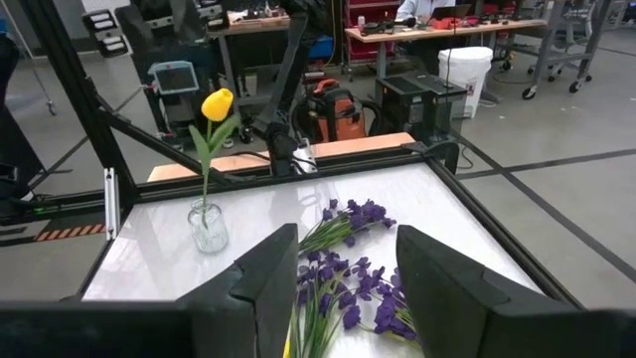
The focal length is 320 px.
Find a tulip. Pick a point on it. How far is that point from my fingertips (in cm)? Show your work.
Where the fingertips would meet: at (350, 235), depth ≈ 10.9 cm
Tulip: at (216, 104), depth ≈ 40.5 cm
Ahead = object depth - fingertip depth = 40.5 - 10.9 = 29.6 cm
Right of the fingertips ≈ -14.2 cm
Down from the fingertips ≈ -11.4 cm
Distance = √(ahead² + right² + down²) = √(29.6² + (-14.2)² + (-11.4)²) = 34.8 cm
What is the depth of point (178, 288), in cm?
53.0
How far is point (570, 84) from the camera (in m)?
3.663
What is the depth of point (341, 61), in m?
4.453
